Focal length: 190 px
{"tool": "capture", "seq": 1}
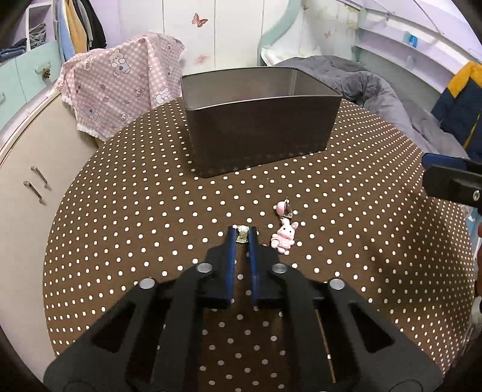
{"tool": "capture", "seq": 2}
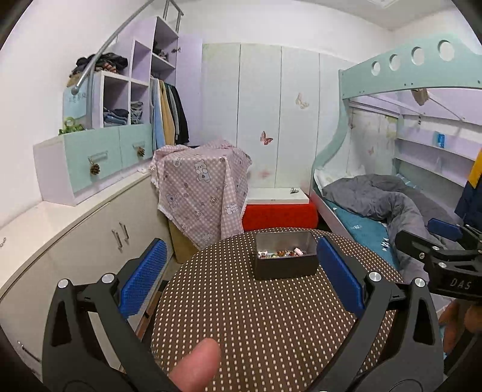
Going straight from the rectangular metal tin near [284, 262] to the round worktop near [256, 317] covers 126 mm.
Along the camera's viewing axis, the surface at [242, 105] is 1603 mm out.
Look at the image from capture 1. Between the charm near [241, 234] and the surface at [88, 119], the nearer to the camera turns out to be the charm near [241, 234].
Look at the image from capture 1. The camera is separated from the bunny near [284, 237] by 123 mm.
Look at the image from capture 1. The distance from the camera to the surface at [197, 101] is 191 mm.
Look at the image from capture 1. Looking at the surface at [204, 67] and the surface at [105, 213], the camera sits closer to the surface at [105, 213].
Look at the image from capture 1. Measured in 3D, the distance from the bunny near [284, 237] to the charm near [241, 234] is 29 mm.
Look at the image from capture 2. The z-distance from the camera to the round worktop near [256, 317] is 276 mm.
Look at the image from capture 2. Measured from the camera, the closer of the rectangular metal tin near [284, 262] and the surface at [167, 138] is the rectangular metal tin near [284, 262].
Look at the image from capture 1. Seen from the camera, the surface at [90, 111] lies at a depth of 619 mm.
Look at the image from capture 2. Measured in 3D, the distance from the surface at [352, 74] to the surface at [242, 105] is 1070 mm.
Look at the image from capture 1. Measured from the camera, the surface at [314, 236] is 127 mm away.
